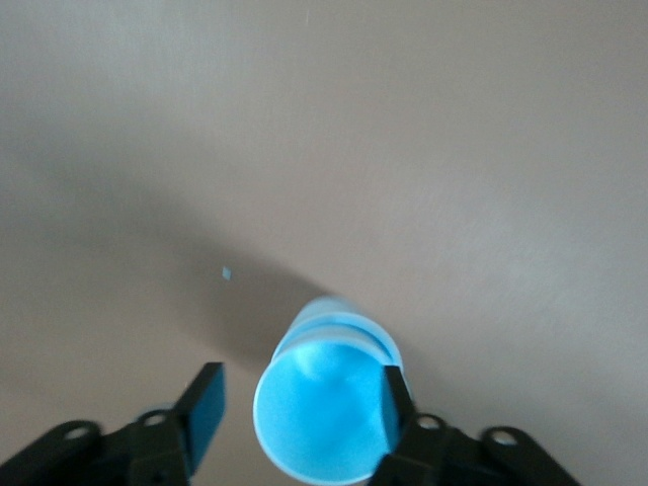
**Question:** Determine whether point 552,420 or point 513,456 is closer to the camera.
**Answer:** point 513,456

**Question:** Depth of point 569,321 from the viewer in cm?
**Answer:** 30 cm

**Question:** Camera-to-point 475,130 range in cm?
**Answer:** 28 cm

